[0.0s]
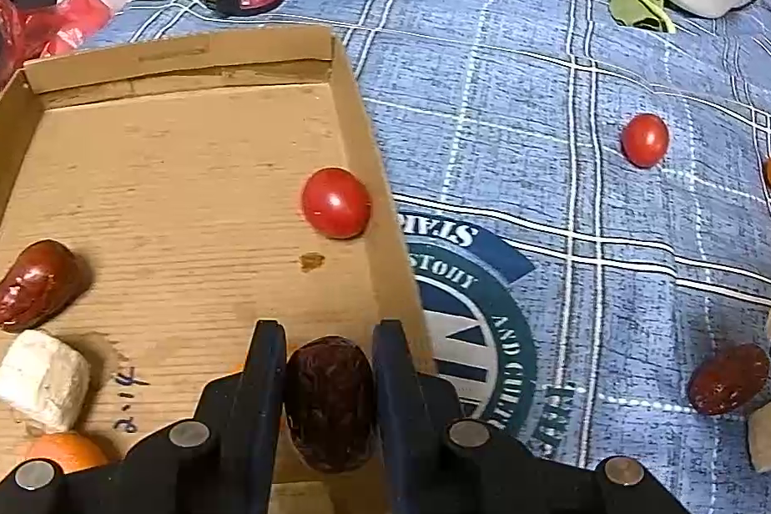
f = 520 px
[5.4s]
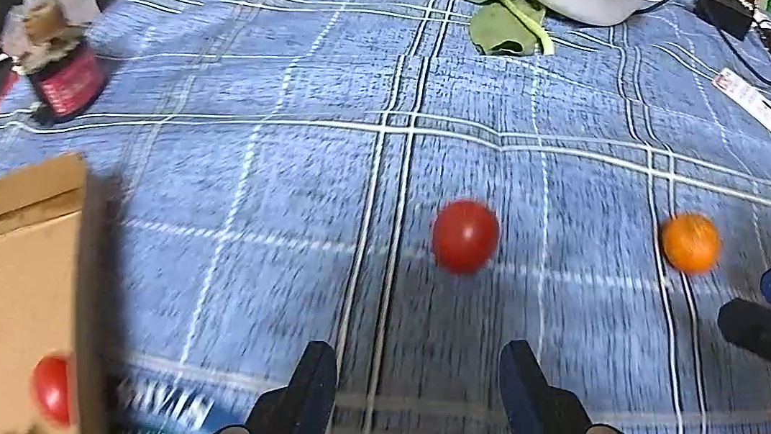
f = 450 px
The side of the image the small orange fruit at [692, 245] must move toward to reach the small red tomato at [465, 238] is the left.
